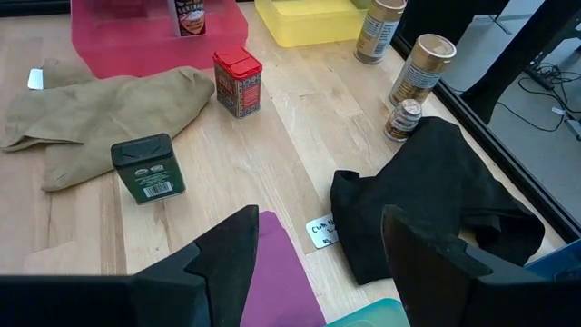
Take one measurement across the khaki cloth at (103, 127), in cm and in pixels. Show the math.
True size ≈ 21.4 cm
Edges: (6, 122), (177, 132)
Size in the image = √((177 - 6)² + (132 - 122)²) = 171 px
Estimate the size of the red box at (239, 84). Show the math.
True size ≈ 9.8 cm
Edges: (236, 47), (242, 117)
Size in the image = √((242 - 236)² + (117 - 47)²) = 70 px
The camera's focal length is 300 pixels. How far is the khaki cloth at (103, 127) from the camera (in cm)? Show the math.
Distance = focal length · true size / size in the image = 300 · 21.4 / 171 = 37.5 cm
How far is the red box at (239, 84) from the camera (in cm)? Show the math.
Distance = focal length · true size / size in the image = 300 · 9.8 / 70 = 42.0 cm
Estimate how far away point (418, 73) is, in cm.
45.1
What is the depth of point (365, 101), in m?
0.511
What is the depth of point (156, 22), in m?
0.558
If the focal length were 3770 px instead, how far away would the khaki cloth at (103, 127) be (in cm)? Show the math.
Distance = focal length · true size / size in the image = 3770 · 21.4 / 171 = 471.8 cm
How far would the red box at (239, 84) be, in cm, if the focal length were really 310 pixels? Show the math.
Distance = focal length · true size / size in the image = 310 · 9.8 / 70 = 43.4 cm
